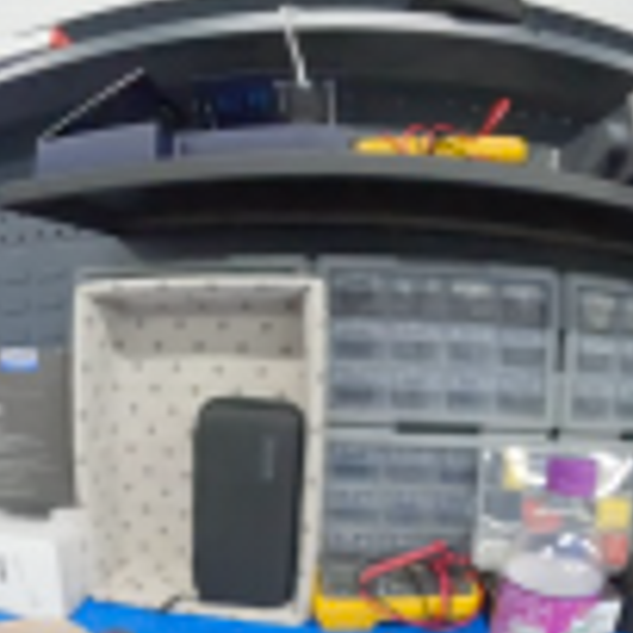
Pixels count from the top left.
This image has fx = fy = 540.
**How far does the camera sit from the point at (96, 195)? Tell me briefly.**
The point at (96, 195) appears at a camera distance of 51.1 centimetres.

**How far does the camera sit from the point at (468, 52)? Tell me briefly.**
The point at (468, 52) appears at a camera distance of 60.1 centimetres.

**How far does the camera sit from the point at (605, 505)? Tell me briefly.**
The point at (605, 505) appears at a camera distance of 51.2 centimetres.

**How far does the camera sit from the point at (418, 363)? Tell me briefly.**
The point at (418, 363) appears at a camera distance of 58.2 centimetres.

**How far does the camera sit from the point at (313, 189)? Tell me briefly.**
The point at (313, 189) appears at a camera distance of 53.1 centimetres.

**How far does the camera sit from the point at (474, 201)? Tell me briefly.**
The point at (474, 201) appears at a camera distance of 54.0 centimetres.

